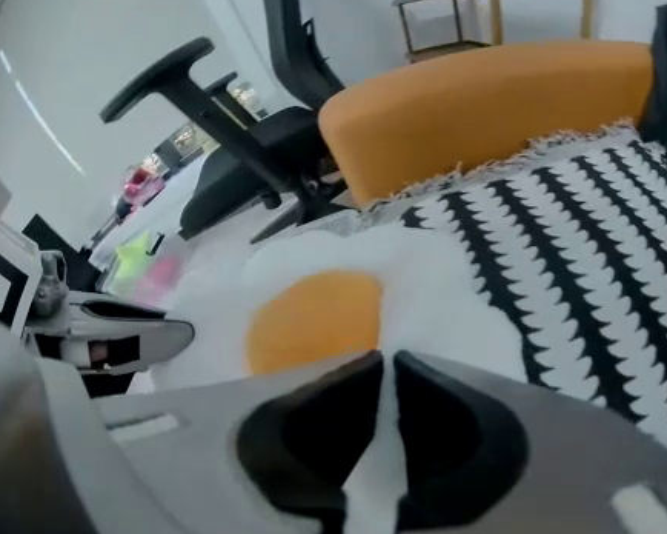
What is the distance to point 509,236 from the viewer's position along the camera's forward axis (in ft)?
0.64

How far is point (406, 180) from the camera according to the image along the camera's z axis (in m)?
0.30

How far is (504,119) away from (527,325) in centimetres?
26.9

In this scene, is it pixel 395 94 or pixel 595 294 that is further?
pixel 395 94

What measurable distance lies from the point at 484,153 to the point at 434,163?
0.255 ft

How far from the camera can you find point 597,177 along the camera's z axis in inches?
6.13

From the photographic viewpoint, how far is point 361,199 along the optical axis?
1.128 feet

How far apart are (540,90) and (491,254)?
249mm

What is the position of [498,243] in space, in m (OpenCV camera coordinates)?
(0.167, -0.020, 0.197)

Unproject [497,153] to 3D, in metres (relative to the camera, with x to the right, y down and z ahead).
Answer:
(0.228, -0.161, 0.251)

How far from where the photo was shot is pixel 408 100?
22.2cm

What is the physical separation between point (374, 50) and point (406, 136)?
0.85 metres

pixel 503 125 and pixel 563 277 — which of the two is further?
pixel 503 125

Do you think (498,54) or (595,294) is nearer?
(595,294)

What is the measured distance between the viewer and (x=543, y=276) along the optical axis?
0.16m

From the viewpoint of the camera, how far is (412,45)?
66.4 centimetres

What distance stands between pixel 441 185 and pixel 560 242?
0.17 m

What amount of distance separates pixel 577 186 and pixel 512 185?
8.3 cm

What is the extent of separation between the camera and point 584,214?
154mm

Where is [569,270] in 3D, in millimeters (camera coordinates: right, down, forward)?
(212, 10, 145)

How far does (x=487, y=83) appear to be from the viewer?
0.19m
